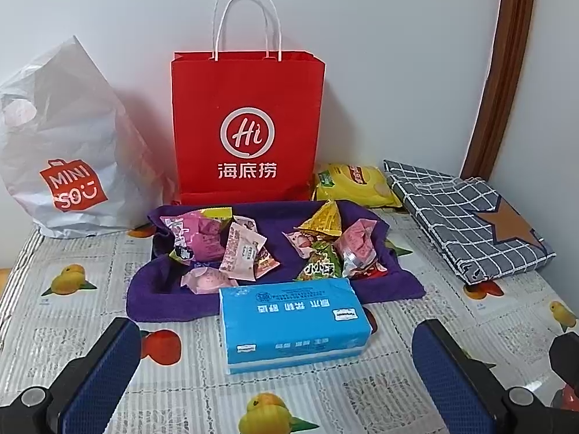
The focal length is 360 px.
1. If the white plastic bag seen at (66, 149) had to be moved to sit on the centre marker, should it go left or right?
right
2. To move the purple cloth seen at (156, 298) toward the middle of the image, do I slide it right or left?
right
